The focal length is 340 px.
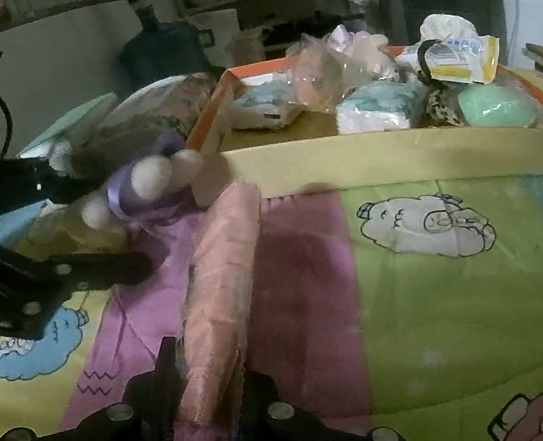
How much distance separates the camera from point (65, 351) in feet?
0.438

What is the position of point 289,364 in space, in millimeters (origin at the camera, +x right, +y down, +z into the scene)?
(8, 51, 114)

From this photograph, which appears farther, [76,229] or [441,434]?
[76,229]

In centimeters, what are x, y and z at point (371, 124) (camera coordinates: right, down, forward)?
(6.7, -6.3, 20.8)

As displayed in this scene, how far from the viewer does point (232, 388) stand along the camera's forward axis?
0.083 metres

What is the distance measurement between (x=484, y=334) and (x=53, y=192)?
9.33 inches

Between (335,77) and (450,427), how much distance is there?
21.6 cm

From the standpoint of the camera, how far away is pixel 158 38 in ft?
2.797

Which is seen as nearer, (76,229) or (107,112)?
(76,229)

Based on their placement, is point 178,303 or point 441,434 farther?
point 178,303

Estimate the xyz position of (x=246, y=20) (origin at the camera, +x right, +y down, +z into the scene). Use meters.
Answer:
(-0.091, -1.242, 1.826)

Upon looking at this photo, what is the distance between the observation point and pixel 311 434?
0.222 ft

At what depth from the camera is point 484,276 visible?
12.6cm

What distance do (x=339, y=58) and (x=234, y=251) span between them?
0.593 feet

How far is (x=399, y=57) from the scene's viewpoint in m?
0.248

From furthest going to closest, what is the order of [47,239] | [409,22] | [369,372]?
[409,22]
[47,239]
[369,372]

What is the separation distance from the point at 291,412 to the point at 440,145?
0.154m

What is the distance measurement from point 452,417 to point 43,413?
0.166 metres

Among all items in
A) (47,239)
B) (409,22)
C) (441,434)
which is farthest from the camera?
(409,22)

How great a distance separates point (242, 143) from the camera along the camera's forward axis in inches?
10.09

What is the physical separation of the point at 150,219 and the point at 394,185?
0.135 meters

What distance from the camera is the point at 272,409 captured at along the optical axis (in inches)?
2.95

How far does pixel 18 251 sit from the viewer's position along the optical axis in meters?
0.217
